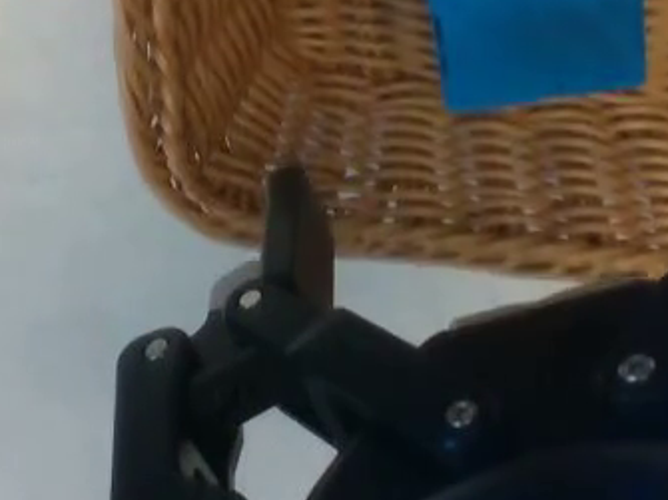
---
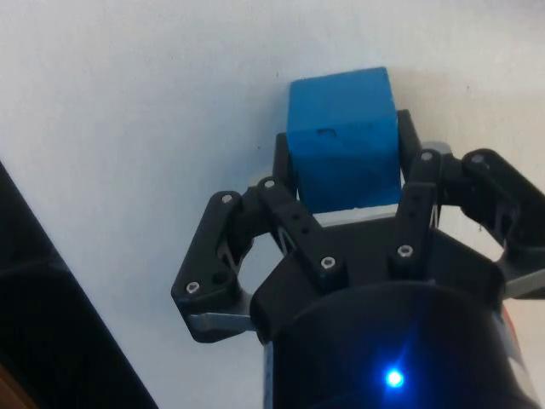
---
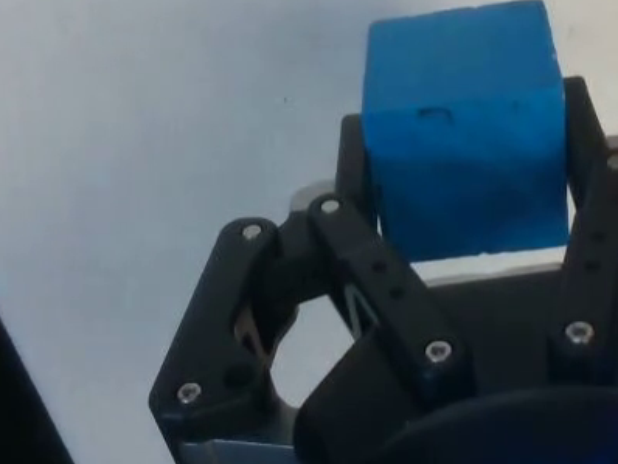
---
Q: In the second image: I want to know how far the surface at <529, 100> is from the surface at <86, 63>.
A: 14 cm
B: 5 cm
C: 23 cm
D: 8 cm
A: C
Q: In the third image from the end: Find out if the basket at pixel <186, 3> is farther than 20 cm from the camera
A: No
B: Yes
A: B
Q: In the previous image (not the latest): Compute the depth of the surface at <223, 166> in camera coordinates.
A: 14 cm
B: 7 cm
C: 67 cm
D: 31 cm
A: D
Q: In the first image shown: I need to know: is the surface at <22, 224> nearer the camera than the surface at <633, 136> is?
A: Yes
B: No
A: B
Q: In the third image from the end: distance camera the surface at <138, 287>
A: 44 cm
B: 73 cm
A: A
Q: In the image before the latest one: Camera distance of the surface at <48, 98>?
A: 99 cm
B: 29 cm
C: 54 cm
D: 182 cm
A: B
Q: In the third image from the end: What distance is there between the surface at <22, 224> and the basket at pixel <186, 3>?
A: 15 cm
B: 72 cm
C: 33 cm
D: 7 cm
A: A
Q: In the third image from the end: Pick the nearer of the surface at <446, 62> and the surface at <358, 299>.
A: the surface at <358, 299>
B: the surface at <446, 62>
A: B
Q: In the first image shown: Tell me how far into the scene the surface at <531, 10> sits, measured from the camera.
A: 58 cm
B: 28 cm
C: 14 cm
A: B
